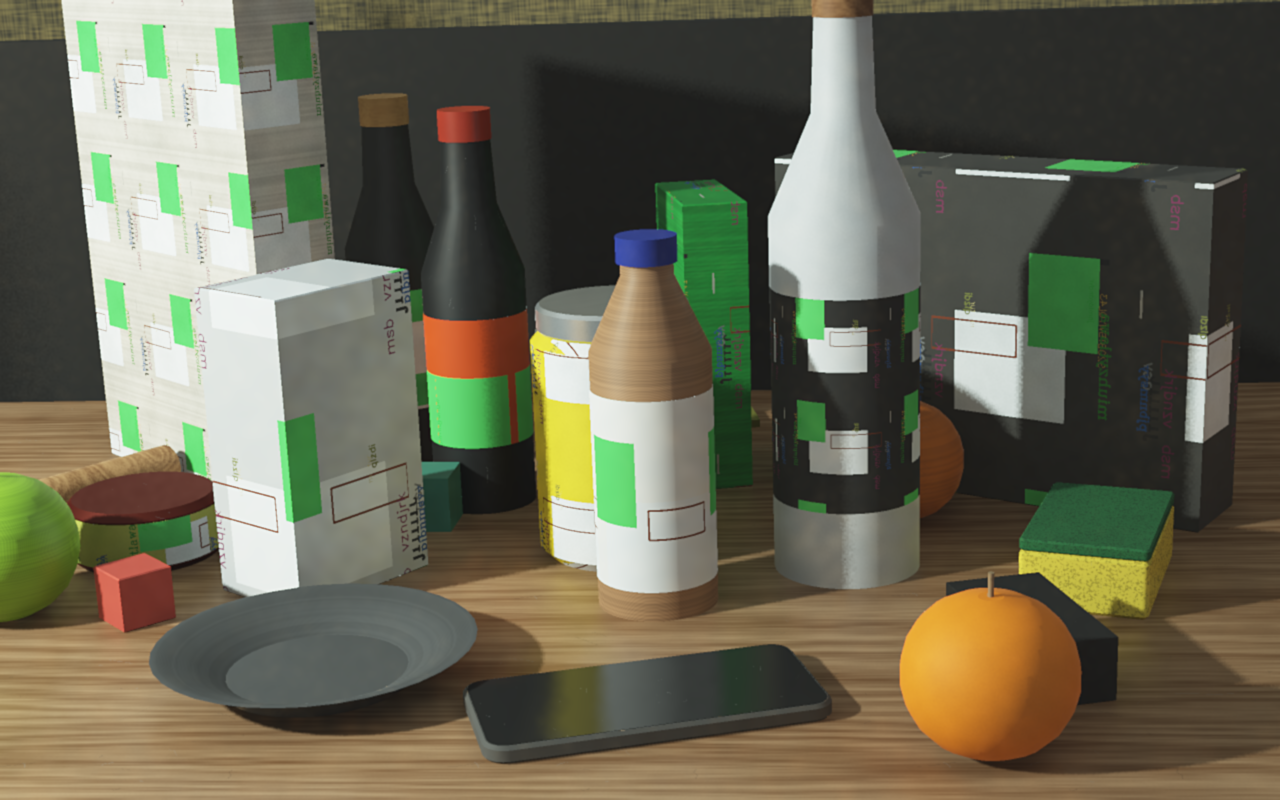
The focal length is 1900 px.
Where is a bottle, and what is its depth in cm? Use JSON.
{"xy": [477, 327], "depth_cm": 107.8}
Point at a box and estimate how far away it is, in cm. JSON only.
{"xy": [313, 426], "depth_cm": 94.8}
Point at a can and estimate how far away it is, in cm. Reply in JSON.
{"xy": [146, 519], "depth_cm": 101.6}
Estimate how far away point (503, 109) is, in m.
1.459
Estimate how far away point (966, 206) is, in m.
1.066
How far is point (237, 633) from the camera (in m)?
0.911
